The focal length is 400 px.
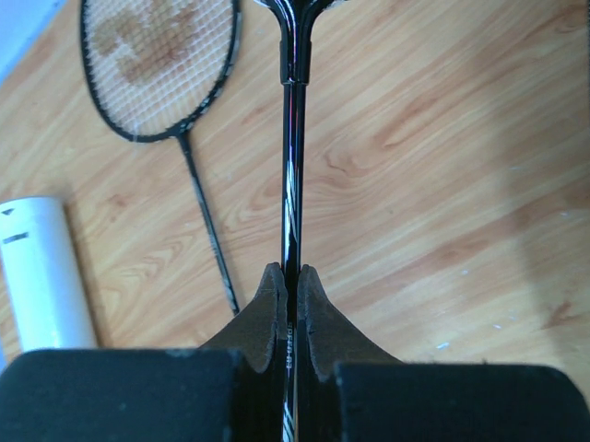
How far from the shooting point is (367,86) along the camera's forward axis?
298 millimetres

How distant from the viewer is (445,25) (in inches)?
10.72

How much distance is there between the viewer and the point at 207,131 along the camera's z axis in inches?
14.37

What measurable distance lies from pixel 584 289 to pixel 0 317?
641 mm

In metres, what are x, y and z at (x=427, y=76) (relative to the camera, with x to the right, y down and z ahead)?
(0.093, -0.101, 0.278)

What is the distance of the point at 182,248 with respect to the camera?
38.1 cm

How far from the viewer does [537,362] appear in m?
0.249

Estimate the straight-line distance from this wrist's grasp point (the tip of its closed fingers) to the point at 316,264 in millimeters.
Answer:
170

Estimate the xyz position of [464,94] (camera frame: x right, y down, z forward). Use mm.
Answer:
(114, -85, 268)

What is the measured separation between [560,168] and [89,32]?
18.17 inches

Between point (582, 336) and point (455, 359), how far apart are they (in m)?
0.076

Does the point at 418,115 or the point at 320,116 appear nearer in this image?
the point at 418,115

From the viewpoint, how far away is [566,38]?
241mm

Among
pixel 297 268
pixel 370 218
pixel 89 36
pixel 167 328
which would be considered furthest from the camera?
pixel 89 36

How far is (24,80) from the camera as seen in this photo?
0.493 meters

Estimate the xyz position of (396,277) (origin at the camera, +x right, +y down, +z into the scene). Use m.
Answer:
(0.074, 0.041, 0.289)

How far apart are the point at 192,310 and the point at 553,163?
314mm

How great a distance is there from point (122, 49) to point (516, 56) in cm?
36.1

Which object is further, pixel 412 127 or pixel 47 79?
pixel 47 79

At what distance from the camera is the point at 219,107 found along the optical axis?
359 mm

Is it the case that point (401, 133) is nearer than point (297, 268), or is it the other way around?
point (297, 268)

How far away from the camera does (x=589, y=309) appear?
0.777 ft

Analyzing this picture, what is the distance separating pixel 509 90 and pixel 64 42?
46.8 cm

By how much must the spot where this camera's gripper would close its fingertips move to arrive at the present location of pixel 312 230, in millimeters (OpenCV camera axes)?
(14, -11, 170)

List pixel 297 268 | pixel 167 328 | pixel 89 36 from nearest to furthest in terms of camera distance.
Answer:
pixel 297 268 → pixel 167 328 → pixel 89 36

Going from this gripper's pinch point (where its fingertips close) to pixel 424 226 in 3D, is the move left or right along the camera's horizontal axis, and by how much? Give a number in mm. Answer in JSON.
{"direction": "right", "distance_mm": 92}

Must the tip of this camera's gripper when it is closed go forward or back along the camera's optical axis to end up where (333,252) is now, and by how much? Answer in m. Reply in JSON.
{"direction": "forward", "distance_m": 0.162}
